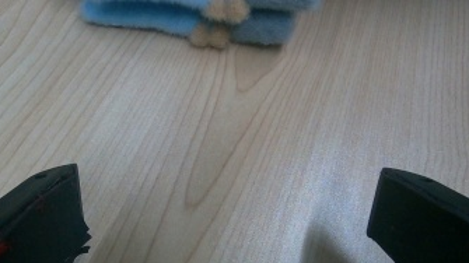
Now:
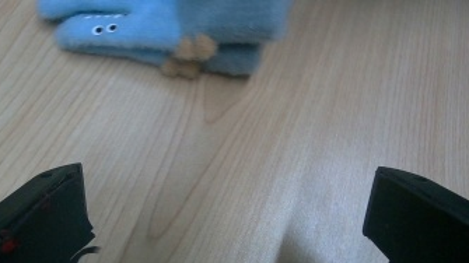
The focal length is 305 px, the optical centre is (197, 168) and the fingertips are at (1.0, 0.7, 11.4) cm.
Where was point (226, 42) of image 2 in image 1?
[259, 7]
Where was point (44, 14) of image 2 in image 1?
out of view
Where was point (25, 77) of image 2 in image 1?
[51, 50]
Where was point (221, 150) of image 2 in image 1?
[257, 118]
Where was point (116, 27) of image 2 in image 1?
out of view
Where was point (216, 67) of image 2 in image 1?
[247, 36]
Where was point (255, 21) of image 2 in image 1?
out of view
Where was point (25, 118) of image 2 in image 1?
[52, 90]
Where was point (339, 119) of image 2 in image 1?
[376, 88]
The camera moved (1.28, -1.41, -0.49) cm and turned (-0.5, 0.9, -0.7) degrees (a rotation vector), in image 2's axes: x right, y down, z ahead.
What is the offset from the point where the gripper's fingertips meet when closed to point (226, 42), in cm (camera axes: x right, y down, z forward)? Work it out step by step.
In image 1: (259, 7)
Lens distortion: small
With the camera's turn undone = (259, 7) rotated by (0.5, -0.9, 0.7) degrees = (256, 5)
Parallax in y = 5 - 42 = -37 px
Pixels from centre = 5 - 168 = -163 px
Depth = (focal length * move down - pixels from centre * move ahead) / parallax = (305 * (-1.41) - (-163) * (-0.49)) / (-37) = (-430.05 - 79.87) / (-37) = -509.92 / (-37) = 13.8 cm
Right of the camera = (x - centre x) * depth / focal length = (226 - 197) * 13.8 / 305 = 1.3 cm
Down from the camera = (y - centre y) * depth / focal length = (42 - 168) * 13.8 / 305 = -5.7 cm
From the fingertips = (right, down, depth) - fingertips = (1.3, -5.7, 13.8) - (1.0, 0.7, 11.4) = (0.3, -6.4, 2.4) cm
Between the fingers? no
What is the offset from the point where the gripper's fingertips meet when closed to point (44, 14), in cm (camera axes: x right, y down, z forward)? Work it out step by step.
In image 1: out of view, so can't triangulate
Estimated depth ≈ 15.8 cm
Right of the camera = (x - centre x) * depth / focal length = (44 - 197) * 15.8 / 305 = -7.9 cm
Down from the camera = (y - centre y) * depth / focal length = (14 - 168) * 15.8 / 305 = -8.0 cm
From the fingertips = (right, down, depth) - fingertips = (-7.9, -8.0, 15.8) - (1.0, 0.7, 11.4) = (-8.9, -8.7, 4.4) cm
Between the fingers? no
